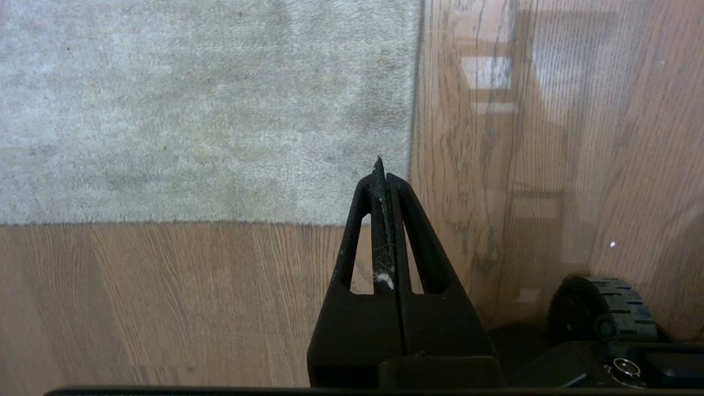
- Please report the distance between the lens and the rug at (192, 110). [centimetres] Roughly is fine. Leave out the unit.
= 47
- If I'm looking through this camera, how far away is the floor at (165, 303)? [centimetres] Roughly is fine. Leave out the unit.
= 58
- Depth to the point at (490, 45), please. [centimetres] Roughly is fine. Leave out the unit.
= 44
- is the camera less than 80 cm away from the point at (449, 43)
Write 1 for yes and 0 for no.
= 1
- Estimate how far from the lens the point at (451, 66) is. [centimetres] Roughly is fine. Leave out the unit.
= 45
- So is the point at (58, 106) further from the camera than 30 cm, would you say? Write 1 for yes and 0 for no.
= 1
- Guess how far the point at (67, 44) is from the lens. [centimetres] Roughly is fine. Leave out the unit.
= 44
